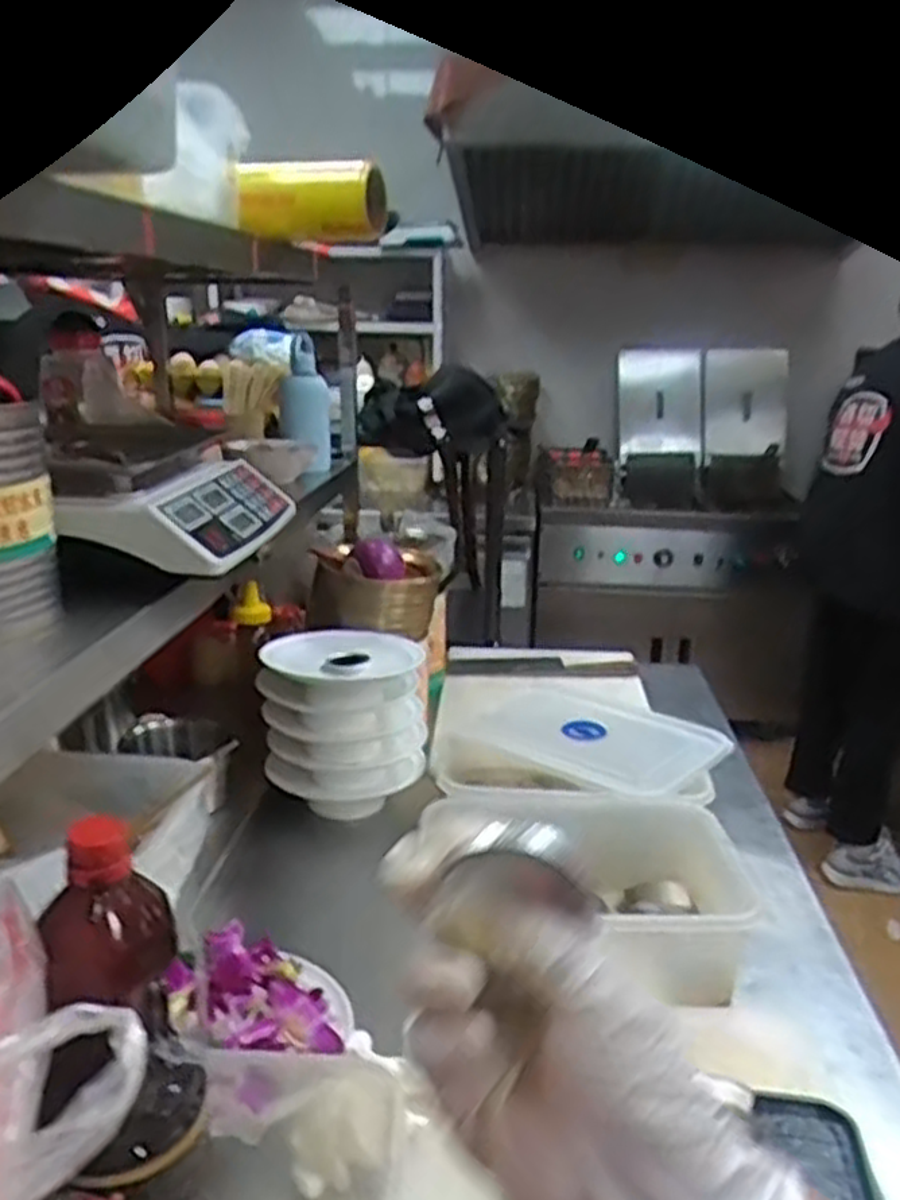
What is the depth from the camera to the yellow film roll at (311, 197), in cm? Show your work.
Opposite edges: (235, 202), (387, 199)
Actual size across the line of sight: about 18.8 cm
Apparent size = sqrt((387 - 235)^2 + (202 - 199)^2) = 152 px
Focal length: about 960 px
Depth = focal length * actual size / apparent size = 960 * 18.8 / 152 = 118.7 cm
